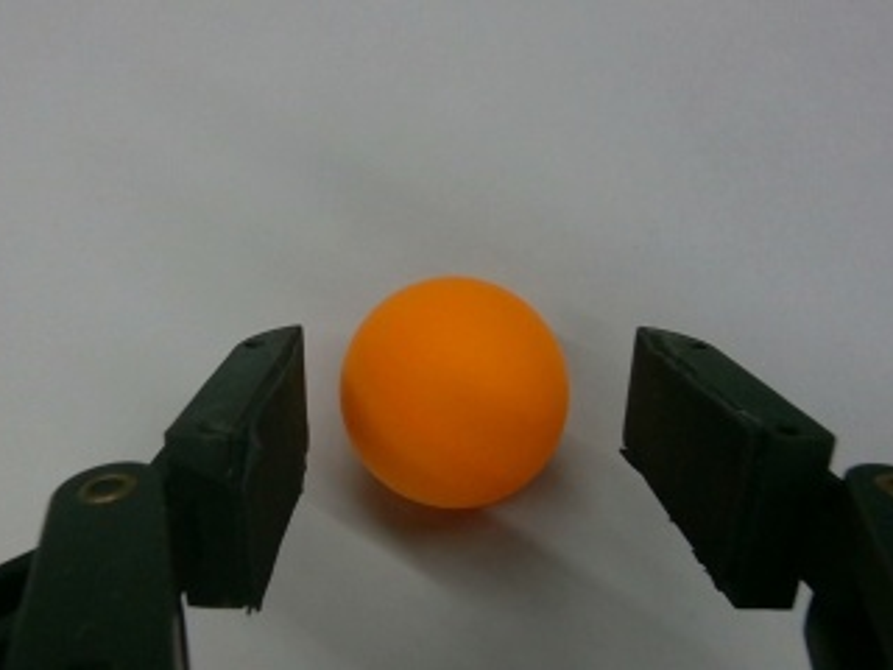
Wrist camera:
Q1. distance camera the ball
A1. 3.9 in, roughly.

